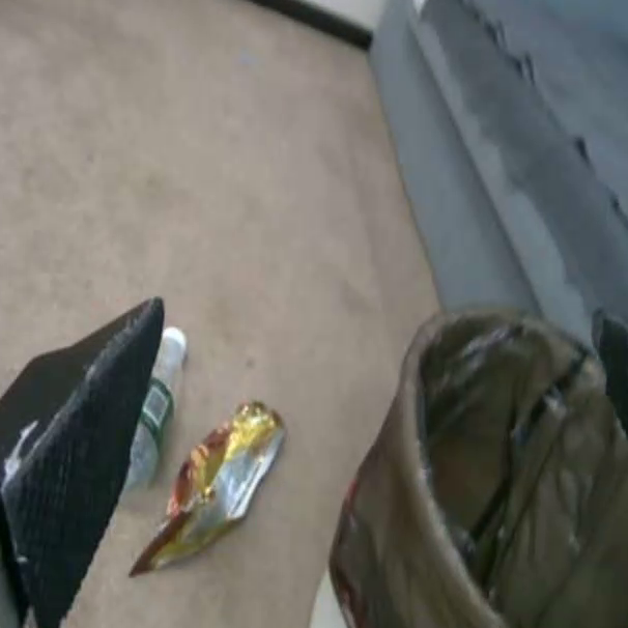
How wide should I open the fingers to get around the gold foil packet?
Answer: ~73mm
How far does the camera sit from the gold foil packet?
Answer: ~513mm
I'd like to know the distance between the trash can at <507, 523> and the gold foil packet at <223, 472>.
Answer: ~282mm
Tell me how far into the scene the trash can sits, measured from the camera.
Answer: ~494mm
